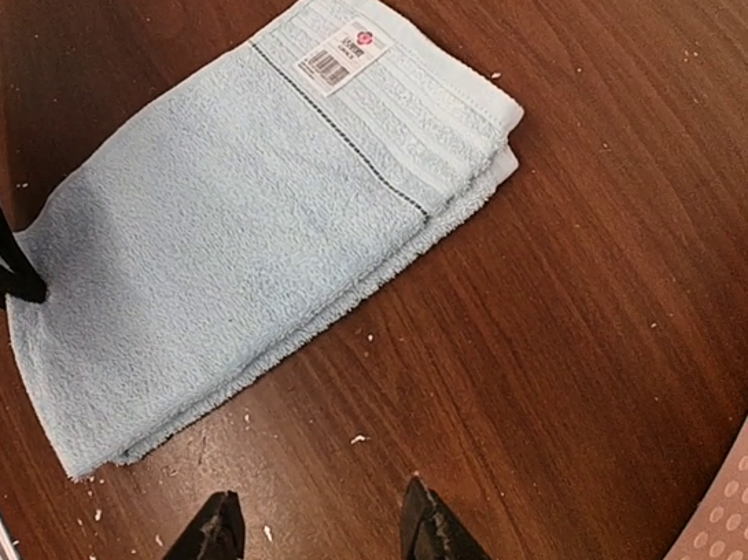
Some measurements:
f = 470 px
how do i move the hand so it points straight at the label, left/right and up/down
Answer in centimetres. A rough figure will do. right 2, up 10
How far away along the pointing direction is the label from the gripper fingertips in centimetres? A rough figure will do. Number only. 20
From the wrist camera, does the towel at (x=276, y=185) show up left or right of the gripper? left
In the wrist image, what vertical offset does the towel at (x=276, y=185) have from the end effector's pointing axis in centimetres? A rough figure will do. up 3
